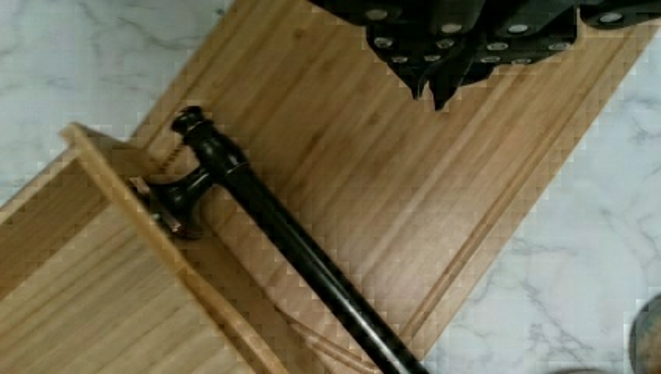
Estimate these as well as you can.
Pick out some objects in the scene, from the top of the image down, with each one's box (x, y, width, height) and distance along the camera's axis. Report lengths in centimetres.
- wooden cutting board: [131, 0, 525, 372]; 37.9 cm
- wooden drawer: [0, 125, 324, 249]; 38.1 cm

